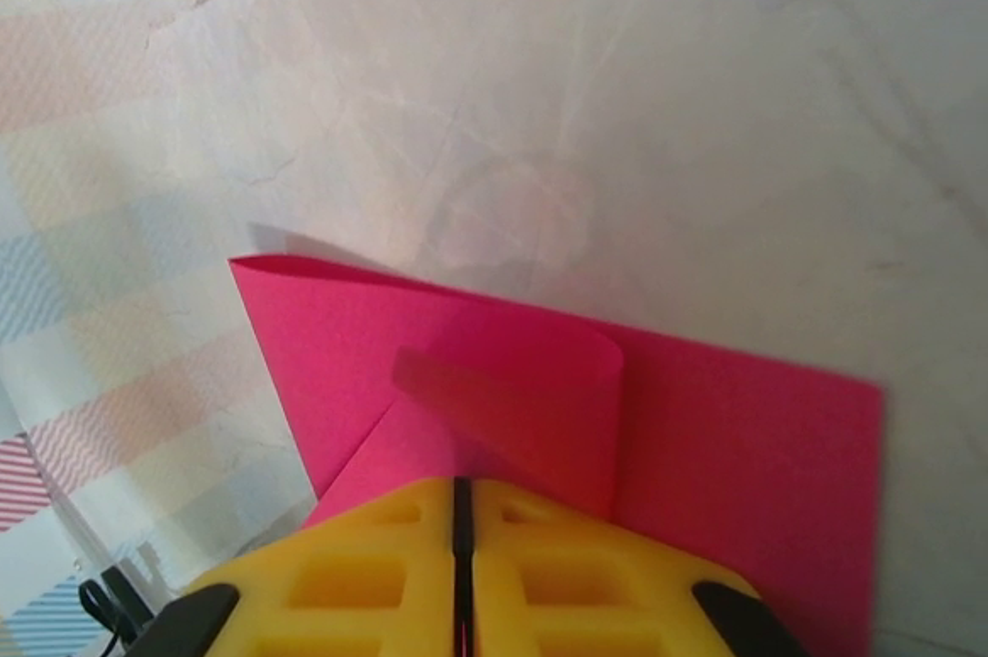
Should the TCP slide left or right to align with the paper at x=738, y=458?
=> right
